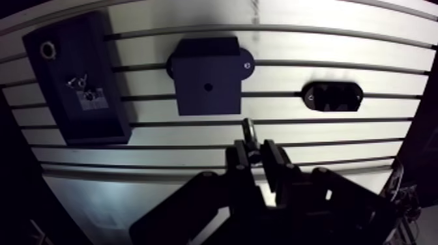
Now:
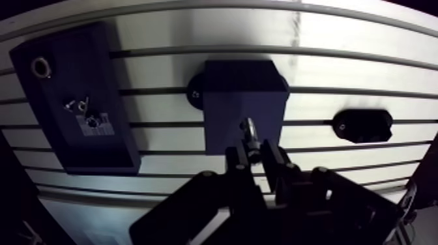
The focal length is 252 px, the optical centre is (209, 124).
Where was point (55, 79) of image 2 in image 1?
[59, 60]
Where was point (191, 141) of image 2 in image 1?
[173, 112]
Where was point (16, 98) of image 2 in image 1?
[27, 79]
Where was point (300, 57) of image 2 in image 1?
[262, 33]
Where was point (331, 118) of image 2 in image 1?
[299, 90]
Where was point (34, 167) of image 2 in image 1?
[40, 145]
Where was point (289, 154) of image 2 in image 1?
[263, 125]
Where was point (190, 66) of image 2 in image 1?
[169, 44]
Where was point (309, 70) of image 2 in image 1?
[271, 44]
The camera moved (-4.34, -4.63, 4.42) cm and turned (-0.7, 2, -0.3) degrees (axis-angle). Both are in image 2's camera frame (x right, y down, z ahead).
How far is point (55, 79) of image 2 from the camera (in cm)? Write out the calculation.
Same point in image 1: (59, 60)
Lens distortion: too large to triangulate
Depth ≈ 27.3 cm
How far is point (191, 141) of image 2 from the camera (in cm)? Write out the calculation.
Same point in image 1: (173, 112)
Lens distortion: small
Corrected for the turn = (173, 112) rotated by (0.7, -2, 0.3) degrees = (164, 109)
Parallax in y = 109 - 141 = -32 px
Pixels from centre = 109 - 124 = -15 px
Depth = (focal length · move down - pixels from centre · move ahead) / parallax = (252 · (-4.63) - (-15) · 4.42) / (-32) = (-1166.76 - (-66.3)) / (-32) = -1100.46 / (-32) = 34.4 cm
